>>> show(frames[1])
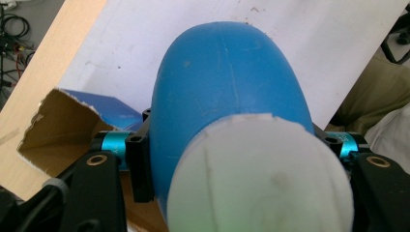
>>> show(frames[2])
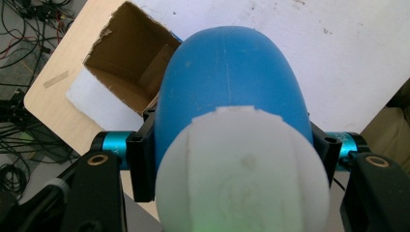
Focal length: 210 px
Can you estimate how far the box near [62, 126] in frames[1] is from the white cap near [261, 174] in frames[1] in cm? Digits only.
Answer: 35.4
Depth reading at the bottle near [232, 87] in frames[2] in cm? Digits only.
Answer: 7.5
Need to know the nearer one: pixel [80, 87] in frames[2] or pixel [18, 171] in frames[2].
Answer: pixel [80, 87] in frames[2]
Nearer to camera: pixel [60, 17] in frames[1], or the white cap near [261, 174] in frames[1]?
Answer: white cap near [261, 174] in frames[1]
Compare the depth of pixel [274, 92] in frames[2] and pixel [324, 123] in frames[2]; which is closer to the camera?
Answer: pixel [274, 92] in frames[2]
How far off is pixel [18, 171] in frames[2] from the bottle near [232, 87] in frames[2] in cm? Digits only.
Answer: 169.5
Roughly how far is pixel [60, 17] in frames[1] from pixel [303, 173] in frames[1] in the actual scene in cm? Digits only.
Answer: 55.7
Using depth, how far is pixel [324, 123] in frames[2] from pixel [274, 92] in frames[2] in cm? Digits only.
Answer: 36.0
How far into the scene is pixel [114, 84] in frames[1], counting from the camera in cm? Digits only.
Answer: 42.4
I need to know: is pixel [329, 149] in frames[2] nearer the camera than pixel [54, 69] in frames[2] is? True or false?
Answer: True.
